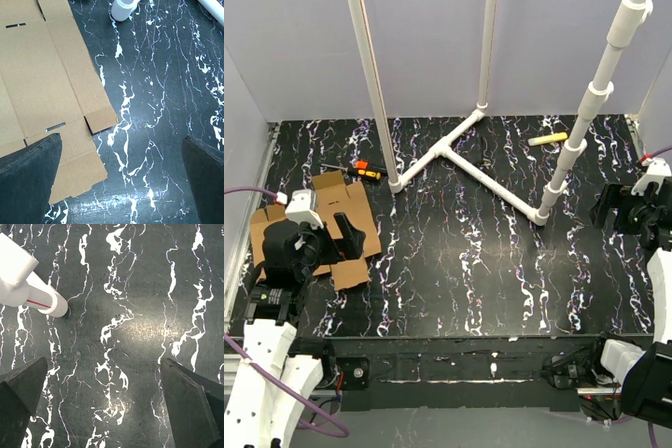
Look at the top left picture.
The Euclidean distance from the gripper fingertips to the paper box at column 23, row 84 is 8.8 inches.
